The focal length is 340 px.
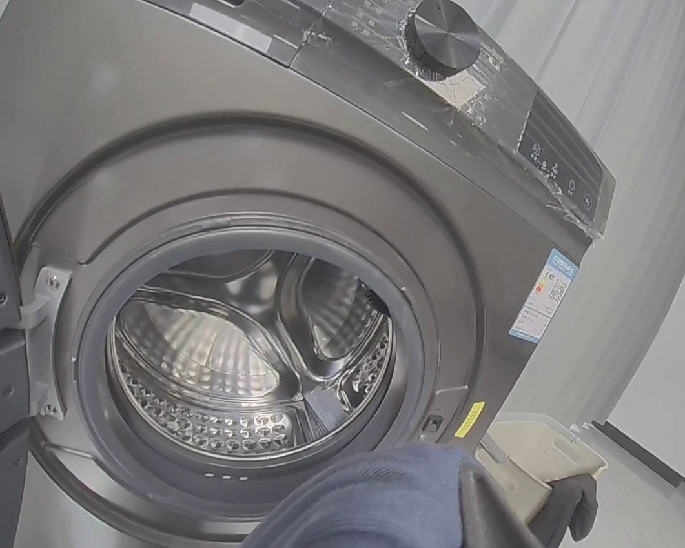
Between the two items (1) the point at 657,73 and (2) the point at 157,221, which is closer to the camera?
(2) the point at 157,221

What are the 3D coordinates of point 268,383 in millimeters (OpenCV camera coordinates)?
(-145, 205, 630)

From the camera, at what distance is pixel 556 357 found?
1291mm

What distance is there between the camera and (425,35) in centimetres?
20.2

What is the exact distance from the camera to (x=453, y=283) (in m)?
0.31

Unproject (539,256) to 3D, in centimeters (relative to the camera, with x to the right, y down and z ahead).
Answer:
(20.9, -2.1, 31.7)

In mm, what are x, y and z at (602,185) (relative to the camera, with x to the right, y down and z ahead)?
(301, -113, 313)

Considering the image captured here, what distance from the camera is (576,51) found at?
2.654ft

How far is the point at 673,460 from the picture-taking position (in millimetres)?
1219

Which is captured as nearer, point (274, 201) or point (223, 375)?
point (274, 201)

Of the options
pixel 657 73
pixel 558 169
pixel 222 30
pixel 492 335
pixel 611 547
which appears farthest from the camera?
pixel 657 73

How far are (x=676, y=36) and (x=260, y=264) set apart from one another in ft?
6.54

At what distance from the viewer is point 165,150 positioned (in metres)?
0.22

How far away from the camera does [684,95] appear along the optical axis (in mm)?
979

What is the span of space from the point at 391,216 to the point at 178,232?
161 mm

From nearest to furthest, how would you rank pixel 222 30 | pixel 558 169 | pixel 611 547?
pixel 222 30 → pixel 558 169 → pixel 611 547

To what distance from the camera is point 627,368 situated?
1.60 m

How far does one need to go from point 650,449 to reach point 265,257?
2.50m

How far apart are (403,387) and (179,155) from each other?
0.29 metres

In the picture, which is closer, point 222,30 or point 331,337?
point 222,30

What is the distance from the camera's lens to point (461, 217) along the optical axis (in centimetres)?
27.8

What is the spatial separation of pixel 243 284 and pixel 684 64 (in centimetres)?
210.2

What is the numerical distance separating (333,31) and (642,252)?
1.83 m
